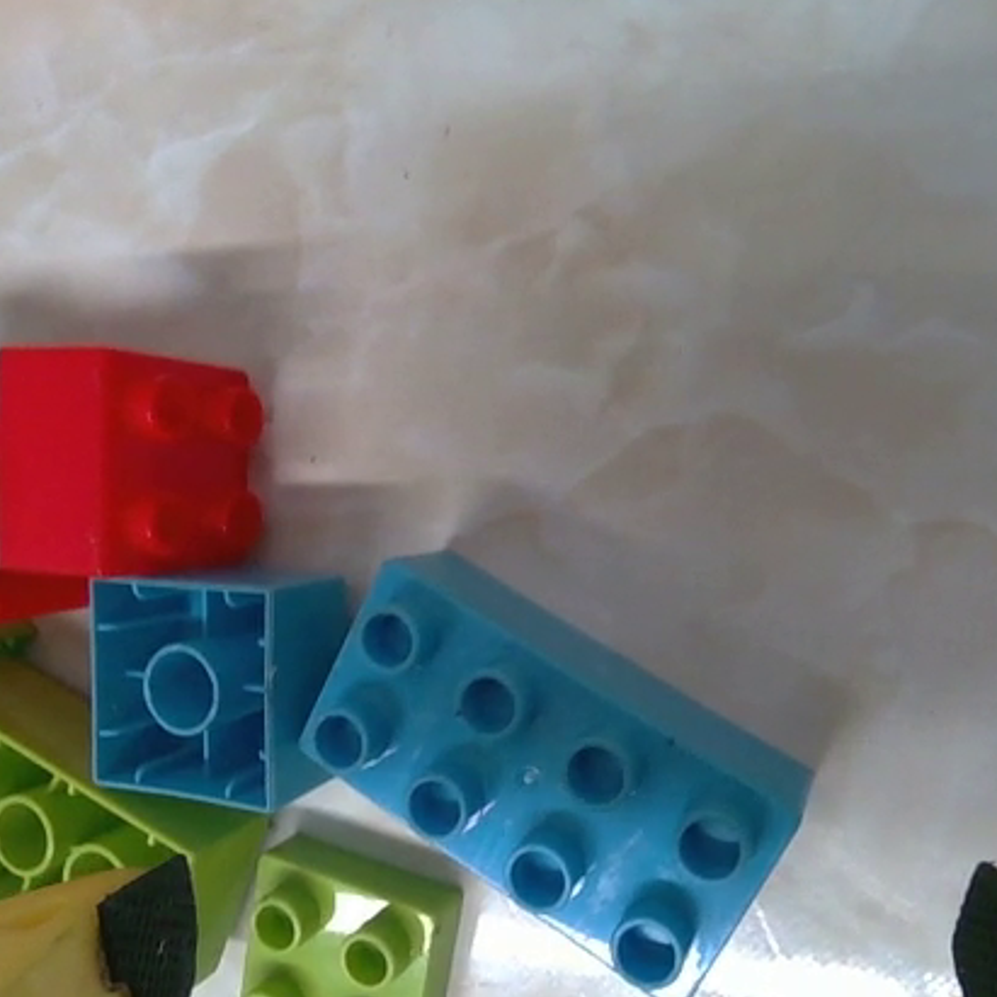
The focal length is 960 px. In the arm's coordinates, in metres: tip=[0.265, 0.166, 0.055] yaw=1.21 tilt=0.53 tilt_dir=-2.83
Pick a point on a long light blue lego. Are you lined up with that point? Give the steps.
Long light blue lego: pixel (554, 777)
Going straight down, the gripper lands at: (648, 824)
Error right in the image: about -0.012 m
Error up in the image: about 0.005 m
Image right, in the arm's axes = (cos(yaw), sin(yaw)) = (cos(1.21), sin(1.21)) = (0.353, 0.936)
Image up, in the arm's axes = (-sin(yaw), cos(yaw)) = (-0.936, 0.353)
Move = error right * image right + error up * image up = -0.012 * (0.353, 0.936) + 0.005 * (-0.936, 0.353) = (-0.009, -0.009) m
Target = tip + move = (0.265, 0.166) + (-0.009, -0.009) = (0.256, 0.157) m
Distance to move = sqrt((-0.009)^2 + (-0.009)^2) = 0.013 m
Lined up (within 0.02 m)? 0.013 < 0.02, so yes
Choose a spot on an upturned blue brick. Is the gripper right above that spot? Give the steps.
Upturned blue brick: pixel (192, 687)
Going straight down, the gripper lands at: (648, 824)
Error right in the image: about -0.067 m
Error up in the image: about 0.014 m
Image right, in the arm's axes = (cos(yaw), sin(yaw)) = (cos(1.21), sin(1.21)) = (0.353, 0.936)
Image up, in the arm's axes = (-sin(yaw), cos(yaw)) = (-0.936, 0.353)
Move = error right * image right + error up * image up = -0.067 * (0.353, 0.936) + 0.014 * (-0.936, 0.353) = (-0.037, -0.058) m
Target = tip + move = (0.265, 0.166) + (-0.037, -0.058) = (0.228, 0.108) m
Distance to move = sqrt((-0.037)^2 + (-0.058)^2) = 0.069 m
Lined up (within 0.02 m)? 0.069 >= 0.02, so no
